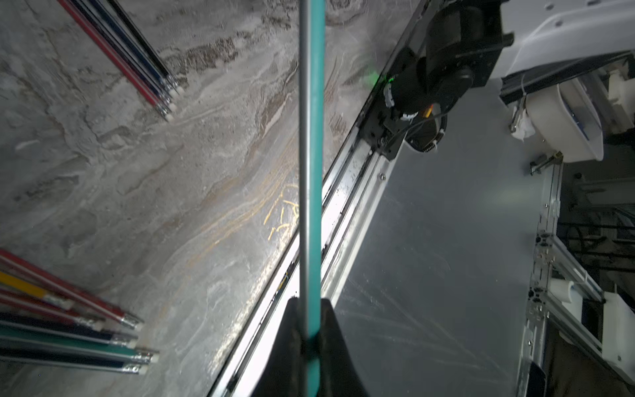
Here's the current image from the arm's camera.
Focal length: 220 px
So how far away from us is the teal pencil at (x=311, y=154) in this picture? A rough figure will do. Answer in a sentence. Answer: In camera coordinates, the teal pencil at (x=311, y=154) has a depth of 0.06 m.
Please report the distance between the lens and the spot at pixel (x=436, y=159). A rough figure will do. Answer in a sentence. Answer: The z-distance from the camera to the spot at pixel (x=436, y=159) is 0.39 m.
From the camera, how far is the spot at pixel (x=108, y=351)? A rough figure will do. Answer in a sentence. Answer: The scene depth at the spot at pixel (x=108, y=351) is 0.19 m.
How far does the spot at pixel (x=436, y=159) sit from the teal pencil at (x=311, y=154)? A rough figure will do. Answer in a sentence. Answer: The teal pencil at (x=311, y=154) and the spot at pixel (x=436, y=159) sit about 0.40 m from each other.
